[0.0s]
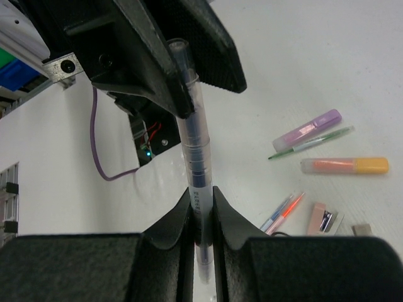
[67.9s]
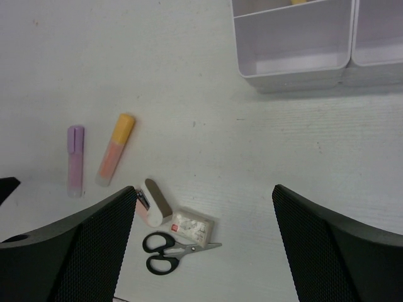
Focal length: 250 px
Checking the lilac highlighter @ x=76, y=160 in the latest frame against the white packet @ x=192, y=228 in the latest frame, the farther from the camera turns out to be the lilac highlighter.
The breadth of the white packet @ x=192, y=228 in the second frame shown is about 33 mm.
